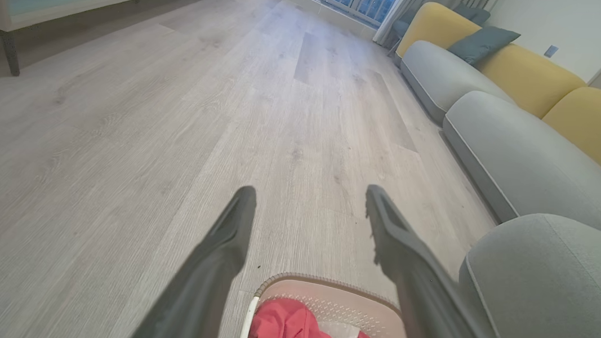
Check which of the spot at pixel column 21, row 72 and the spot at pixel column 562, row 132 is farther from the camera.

spot at pixel column 562, row 132

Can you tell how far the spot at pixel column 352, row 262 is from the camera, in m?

0.74

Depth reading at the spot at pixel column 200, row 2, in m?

2.00

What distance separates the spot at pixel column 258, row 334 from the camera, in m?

0.43

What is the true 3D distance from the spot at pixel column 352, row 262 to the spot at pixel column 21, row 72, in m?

1.12

